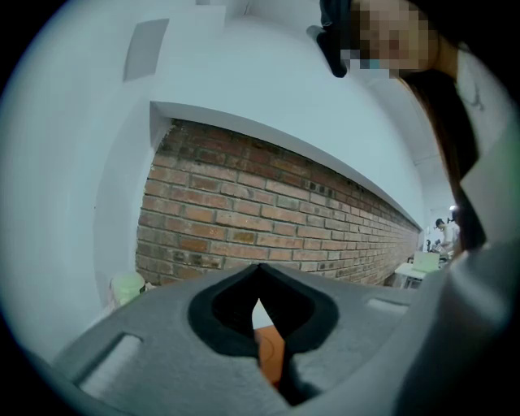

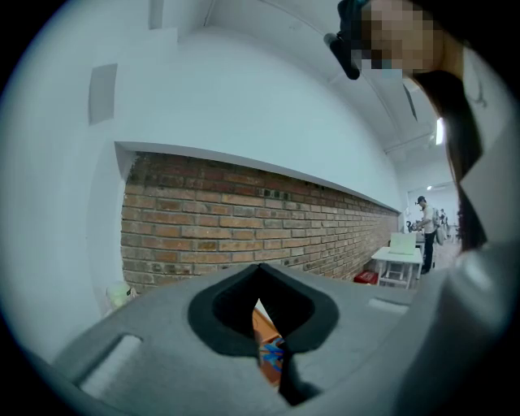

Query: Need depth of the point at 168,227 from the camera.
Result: 47.2 cm.
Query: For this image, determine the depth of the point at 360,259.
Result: 116.4 cm.
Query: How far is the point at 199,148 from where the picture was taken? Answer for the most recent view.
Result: 42.7 cm.
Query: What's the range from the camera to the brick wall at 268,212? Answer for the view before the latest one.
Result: 51.7 cm.
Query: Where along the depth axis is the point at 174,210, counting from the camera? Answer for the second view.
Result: 49.2 cm.
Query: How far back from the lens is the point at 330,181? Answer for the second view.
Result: 75.8 cm.
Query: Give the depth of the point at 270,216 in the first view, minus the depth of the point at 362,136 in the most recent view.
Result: -77.9 cm.
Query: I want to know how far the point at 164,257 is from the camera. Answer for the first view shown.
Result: 37.5 cm.
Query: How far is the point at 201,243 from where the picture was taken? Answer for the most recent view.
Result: 52.8 cm.
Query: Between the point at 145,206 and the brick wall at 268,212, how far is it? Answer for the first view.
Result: 49.4 cm.
